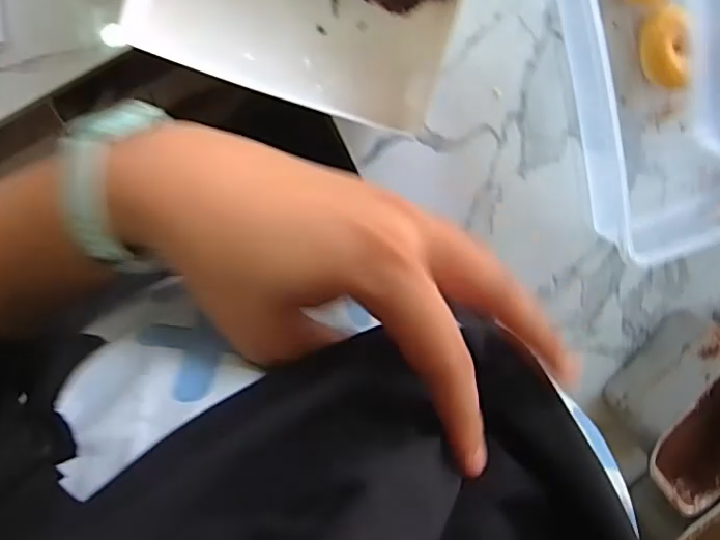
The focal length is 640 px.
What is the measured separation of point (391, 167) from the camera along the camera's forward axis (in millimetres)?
451

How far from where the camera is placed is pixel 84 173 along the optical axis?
0.20 m

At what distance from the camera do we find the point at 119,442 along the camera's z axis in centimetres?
18.3

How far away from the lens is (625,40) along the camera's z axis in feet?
1.47

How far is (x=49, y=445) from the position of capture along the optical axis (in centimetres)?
18.9

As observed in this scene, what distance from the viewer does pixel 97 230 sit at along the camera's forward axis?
0.657 ft

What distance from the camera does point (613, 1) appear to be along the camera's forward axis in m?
0.43

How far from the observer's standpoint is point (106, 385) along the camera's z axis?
20.1cm

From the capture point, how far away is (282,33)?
0.38m
